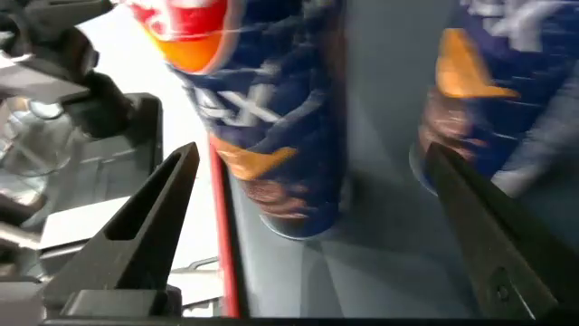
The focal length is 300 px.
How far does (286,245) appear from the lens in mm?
201

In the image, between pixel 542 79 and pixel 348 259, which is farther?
pixel 348 259

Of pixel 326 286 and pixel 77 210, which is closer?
pixel 326 286

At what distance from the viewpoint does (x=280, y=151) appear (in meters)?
0.12

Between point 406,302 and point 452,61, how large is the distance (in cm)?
13.3

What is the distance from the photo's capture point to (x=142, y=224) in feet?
0.30

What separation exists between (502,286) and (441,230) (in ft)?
0.38

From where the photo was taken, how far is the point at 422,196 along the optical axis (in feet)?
0.67

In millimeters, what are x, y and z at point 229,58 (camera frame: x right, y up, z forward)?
(-16, 28, 79)

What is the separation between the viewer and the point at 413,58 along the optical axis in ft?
0.97

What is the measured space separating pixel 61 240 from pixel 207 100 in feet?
1.37

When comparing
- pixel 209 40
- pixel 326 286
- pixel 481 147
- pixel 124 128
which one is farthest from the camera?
pixel 124 128

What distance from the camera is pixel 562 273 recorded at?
0.222 ft

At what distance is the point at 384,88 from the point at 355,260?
169 mm

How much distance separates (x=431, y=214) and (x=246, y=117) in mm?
153

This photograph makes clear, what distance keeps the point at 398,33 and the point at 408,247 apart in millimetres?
242

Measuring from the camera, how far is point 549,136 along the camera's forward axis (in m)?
0.12

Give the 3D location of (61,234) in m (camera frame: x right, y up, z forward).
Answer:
(-0.302, -0.097, 0.391)

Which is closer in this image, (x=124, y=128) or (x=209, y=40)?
(x=209, y=40)

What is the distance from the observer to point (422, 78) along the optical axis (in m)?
0.28

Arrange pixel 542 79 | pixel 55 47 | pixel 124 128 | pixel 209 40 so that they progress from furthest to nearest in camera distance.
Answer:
pixel 124 128 > pixel 55 47 > pixel 542 79 > pixel 209 40

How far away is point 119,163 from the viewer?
445 millimetres

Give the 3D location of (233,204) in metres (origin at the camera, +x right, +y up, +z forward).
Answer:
(-0.041, -0.032, 0.224)
